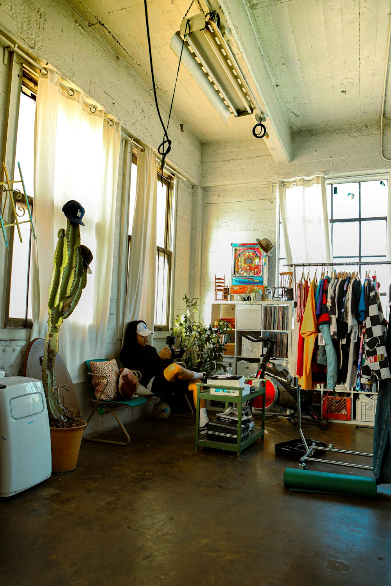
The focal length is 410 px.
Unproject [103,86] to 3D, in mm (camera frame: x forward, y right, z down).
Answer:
(4715, -1047, -2356)

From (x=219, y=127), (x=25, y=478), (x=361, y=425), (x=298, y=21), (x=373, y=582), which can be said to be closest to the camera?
(x=373, y=582)

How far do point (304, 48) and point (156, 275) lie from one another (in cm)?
347

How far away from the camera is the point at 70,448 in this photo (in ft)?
11.1

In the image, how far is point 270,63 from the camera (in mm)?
5145

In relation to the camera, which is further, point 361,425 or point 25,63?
point 361,425

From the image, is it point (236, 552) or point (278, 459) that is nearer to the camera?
point (236, 552)

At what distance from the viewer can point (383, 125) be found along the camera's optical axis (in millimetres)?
6336

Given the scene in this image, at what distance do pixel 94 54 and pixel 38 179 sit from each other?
1811mm

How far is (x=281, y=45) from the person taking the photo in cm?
484

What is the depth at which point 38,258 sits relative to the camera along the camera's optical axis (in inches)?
147

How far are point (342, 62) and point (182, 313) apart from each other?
13.6 ft

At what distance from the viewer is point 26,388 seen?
3084 mm

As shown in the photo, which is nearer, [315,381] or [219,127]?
[315,381]

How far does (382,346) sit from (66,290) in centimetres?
258

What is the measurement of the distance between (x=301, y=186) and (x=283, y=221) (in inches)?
25.9

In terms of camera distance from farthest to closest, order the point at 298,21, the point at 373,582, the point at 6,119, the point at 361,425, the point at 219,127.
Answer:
the point at 219,127 → the point at 361,425 → the point at 298,21 → the point at 6,119 → the point at 373,582

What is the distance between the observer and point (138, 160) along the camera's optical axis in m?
5.52

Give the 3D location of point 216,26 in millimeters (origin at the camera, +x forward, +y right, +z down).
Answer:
(3557, 180, -2293)

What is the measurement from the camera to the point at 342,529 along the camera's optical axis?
100 inches

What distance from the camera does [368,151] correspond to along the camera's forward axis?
6375mm

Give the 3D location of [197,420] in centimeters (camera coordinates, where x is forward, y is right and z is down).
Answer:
(399, 2, 123)

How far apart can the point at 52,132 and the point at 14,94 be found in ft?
1.39
